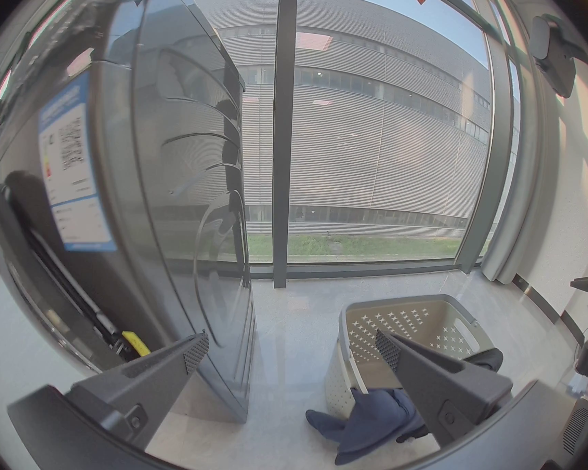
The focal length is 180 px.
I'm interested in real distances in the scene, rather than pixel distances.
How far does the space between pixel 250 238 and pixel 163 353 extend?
0.884 m

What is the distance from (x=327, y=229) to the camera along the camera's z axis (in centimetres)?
97.8

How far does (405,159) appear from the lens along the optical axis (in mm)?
837

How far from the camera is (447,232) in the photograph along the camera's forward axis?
42.20 inches

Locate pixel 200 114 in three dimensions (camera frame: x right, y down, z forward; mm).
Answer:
(-105, -141, 168)

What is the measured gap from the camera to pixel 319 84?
26.05 inches

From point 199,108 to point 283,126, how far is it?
0.513 meters

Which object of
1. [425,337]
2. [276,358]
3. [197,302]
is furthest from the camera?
[276,358]

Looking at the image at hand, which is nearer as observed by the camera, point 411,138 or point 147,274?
point 147,274

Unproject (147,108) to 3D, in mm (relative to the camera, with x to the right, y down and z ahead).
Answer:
(-99, -89, 85)

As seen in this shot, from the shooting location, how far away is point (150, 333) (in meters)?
0.119

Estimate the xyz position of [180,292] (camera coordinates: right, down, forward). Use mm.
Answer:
(-106, 53, 144)

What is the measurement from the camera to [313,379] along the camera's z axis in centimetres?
49.0

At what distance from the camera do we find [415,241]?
3.522ft

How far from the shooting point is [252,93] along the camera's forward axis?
2.052 feet

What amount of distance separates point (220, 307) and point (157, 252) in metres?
0.175

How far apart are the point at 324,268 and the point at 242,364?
2.433 feet

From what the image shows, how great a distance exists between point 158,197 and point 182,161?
52mm

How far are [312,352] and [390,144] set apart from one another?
1.027m

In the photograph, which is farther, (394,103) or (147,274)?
(394,103)

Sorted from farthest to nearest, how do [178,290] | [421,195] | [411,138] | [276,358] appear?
[421,195], [411,138], [276,358], [178,290]

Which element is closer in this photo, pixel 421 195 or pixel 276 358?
pixel 276 358

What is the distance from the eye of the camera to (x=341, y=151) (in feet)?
2.643
